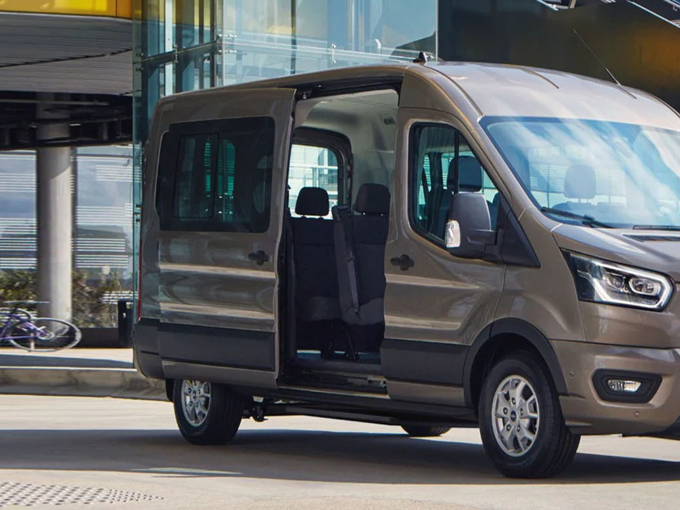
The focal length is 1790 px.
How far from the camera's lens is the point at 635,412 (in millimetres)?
8979

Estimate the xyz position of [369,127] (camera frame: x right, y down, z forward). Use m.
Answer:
(0.20, -0.85, 11.90)

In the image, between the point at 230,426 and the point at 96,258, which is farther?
the point at 96,258

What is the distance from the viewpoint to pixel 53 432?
528 inches

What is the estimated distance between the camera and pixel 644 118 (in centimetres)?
1048

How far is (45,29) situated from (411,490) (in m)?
14.0

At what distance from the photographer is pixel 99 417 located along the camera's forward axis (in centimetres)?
1543

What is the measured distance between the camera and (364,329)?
11.3 m

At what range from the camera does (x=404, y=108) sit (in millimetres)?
10341

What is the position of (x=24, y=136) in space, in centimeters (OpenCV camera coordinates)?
(-659, -247, 3741)

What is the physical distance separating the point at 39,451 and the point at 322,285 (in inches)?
83.1

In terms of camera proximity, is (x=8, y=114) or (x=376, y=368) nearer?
(x=376, y=368)

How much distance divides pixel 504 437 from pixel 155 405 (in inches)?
328

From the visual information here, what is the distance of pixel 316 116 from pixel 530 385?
3.18m

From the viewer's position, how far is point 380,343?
11053 millimetres

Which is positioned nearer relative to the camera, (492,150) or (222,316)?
(492,150)

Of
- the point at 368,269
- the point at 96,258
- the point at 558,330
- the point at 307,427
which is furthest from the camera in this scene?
the point at 96,258

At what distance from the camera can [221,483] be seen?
9.33 meters

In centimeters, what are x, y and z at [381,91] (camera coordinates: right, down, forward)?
(26, -105, 1149)

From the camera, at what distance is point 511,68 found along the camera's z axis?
10.7 metres

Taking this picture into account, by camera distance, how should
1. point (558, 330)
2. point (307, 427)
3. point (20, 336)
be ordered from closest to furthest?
1. point (558, 330)
2. point (307, 427)
3. point (20, 336)

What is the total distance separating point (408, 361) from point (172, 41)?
944cm

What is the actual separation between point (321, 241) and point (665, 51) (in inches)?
458
